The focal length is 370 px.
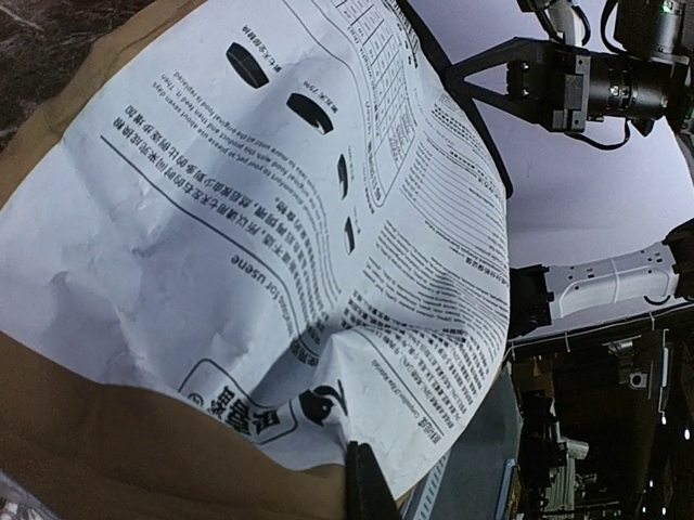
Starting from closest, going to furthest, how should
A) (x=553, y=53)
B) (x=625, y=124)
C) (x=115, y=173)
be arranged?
1. (x=115, y=173)
2. (x=553, y=53)
3. (x=625, y=124)

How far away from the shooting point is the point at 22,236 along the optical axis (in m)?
0.082

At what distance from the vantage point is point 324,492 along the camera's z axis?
67 mm

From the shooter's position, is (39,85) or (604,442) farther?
(604,442)

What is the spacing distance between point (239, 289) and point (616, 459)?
5.408 meters

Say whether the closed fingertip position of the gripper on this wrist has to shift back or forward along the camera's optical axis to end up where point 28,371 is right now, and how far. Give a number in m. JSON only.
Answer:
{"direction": "back", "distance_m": 0.020}

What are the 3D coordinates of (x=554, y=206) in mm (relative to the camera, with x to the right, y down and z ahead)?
(411, -104, 619)

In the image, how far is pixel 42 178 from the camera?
0.087 m

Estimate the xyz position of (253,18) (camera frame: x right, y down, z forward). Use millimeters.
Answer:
(-37, -105, 134)

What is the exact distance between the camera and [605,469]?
3.403 meters

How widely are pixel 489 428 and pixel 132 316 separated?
2.181ft

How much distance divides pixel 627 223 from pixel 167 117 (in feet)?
2.533

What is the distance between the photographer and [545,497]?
3.041 m

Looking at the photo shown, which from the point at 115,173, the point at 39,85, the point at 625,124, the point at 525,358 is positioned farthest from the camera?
the point at 525,358

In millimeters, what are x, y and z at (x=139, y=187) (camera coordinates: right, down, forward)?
(-66, -24, 110)

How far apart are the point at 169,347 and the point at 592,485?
554.7 centimetres

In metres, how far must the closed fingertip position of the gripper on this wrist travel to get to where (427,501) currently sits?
0.357

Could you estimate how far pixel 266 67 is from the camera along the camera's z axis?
0.141 meters

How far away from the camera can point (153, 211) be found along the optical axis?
11.3 centimetres

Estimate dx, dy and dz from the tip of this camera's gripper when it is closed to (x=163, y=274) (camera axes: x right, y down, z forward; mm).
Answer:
(-59, -50, 18)

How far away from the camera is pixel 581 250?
643 millimetres

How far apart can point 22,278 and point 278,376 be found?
0.281 ft

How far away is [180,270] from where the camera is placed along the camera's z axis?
0.113 metres

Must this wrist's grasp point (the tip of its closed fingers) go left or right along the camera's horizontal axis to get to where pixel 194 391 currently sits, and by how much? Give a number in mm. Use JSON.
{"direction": "left", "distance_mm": 45}

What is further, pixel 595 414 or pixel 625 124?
pixel 595 414

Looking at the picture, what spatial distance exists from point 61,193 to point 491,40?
658 mm

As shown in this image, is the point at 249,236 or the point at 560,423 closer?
the point at 249,236
